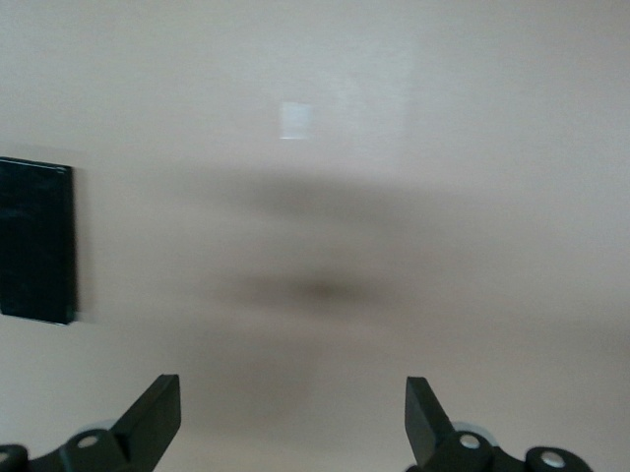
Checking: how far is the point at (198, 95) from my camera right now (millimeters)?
Around 322 millimeters.
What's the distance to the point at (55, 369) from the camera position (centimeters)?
About 40.4 centimeters.
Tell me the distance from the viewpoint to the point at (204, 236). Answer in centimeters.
Close to 35.5 centimeters.
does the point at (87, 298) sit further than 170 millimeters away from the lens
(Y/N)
Y
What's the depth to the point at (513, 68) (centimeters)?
Roughly 30.2 centimeters.
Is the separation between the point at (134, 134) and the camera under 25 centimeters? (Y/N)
N
